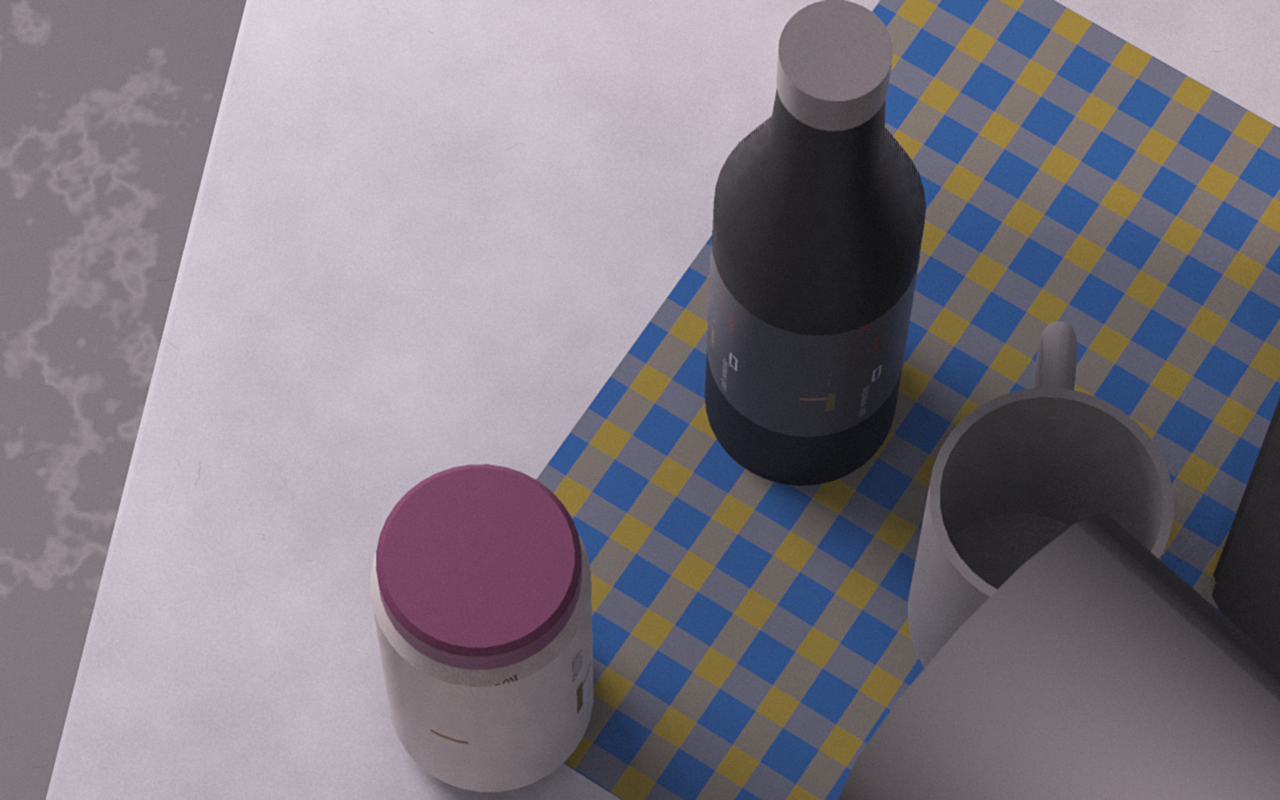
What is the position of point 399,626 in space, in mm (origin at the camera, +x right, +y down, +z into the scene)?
(-66, 62, 1132)

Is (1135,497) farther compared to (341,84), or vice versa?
(341,84)

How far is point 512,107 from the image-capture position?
4.350 ft

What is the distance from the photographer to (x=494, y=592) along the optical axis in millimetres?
1130

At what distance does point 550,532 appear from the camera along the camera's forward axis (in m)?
1.14

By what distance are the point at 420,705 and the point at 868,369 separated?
0.16 metres

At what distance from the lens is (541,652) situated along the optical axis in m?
1.14

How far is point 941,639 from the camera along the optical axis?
121.6 centimetres

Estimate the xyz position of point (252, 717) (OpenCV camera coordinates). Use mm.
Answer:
(-117, 96, 1244)

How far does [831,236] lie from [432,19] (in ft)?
0.83

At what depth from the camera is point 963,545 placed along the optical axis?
126.3 cm

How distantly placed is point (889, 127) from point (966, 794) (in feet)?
2.29

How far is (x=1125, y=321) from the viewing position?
1297mm

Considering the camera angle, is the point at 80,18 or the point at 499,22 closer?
the point at 499,22

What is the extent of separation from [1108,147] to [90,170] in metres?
0.93

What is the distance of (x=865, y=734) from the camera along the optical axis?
1.24 m

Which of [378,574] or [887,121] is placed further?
[887,121]

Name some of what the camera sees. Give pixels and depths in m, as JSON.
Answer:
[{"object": "jar", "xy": [484, 627], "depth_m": 1.126}]
